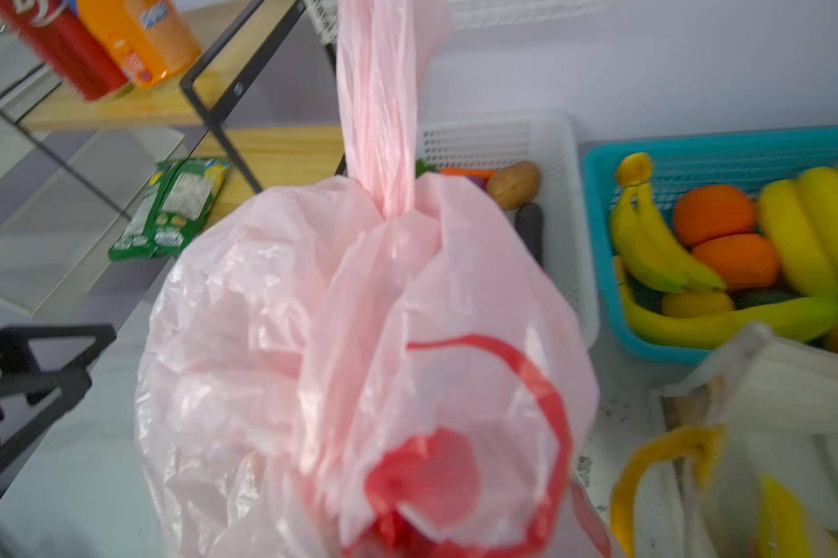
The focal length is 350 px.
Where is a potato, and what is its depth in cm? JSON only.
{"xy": [514, 184], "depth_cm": 50.3}
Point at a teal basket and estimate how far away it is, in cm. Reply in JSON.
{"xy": [748, 161], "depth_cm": 40.9}
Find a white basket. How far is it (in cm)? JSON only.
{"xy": [497, 141], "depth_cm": 54.9}
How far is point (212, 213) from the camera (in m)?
0.477
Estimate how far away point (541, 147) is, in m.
0.528
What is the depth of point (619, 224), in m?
0.457
